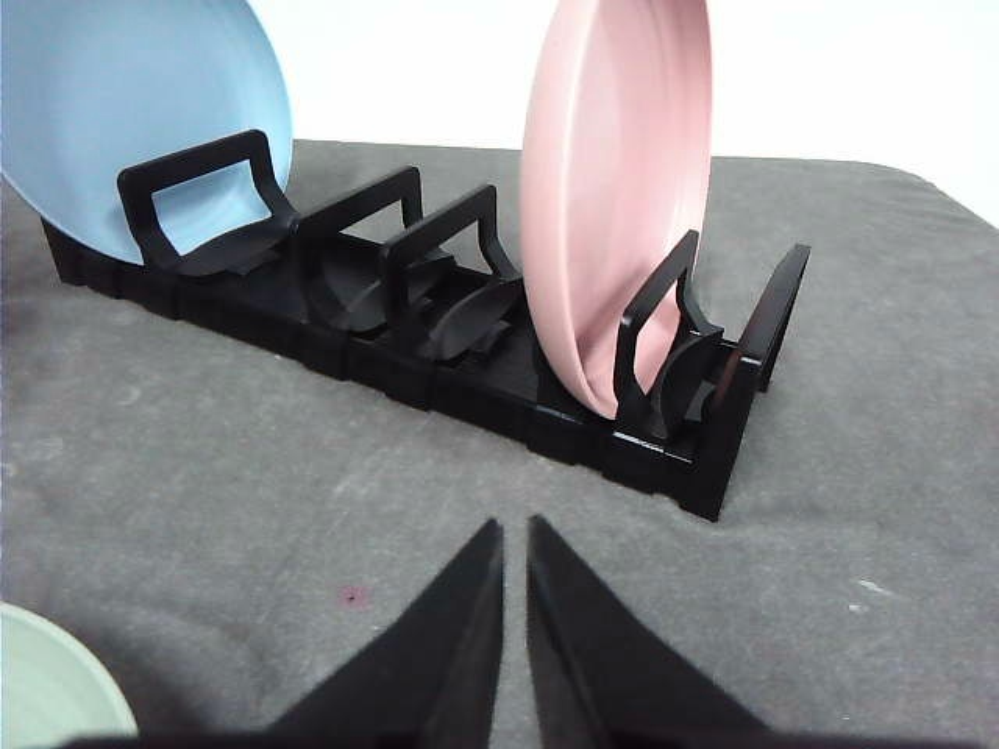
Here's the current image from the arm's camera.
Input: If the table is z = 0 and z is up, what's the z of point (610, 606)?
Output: 146 mm.
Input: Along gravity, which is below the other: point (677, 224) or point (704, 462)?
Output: Point (704, 462).
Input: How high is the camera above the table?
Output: 210 mm.
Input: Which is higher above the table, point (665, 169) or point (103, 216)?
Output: Point (665, 169).
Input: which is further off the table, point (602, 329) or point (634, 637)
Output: Point (634, 637).
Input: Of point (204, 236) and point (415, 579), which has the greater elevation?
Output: Point (204, 236).
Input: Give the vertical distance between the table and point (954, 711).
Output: 0 mm.
